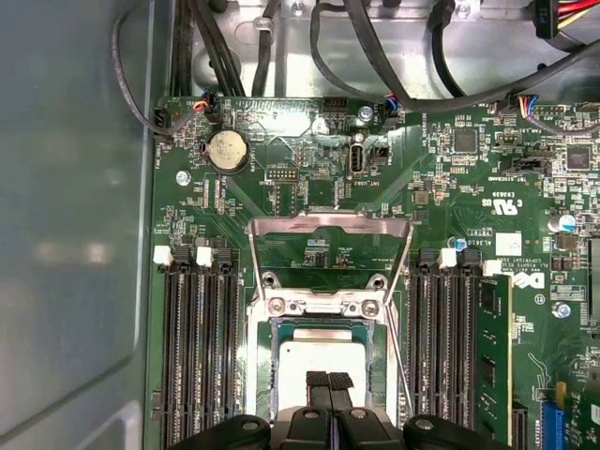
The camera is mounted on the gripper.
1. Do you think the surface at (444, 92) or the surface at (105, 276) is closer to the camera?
the surface at (105, 276)
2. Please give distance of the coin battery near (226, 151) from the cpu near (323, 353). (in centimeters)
about 11.2 centimetres
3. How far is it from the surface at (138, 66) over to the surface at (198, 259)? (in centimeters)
about 9.9 centimetres
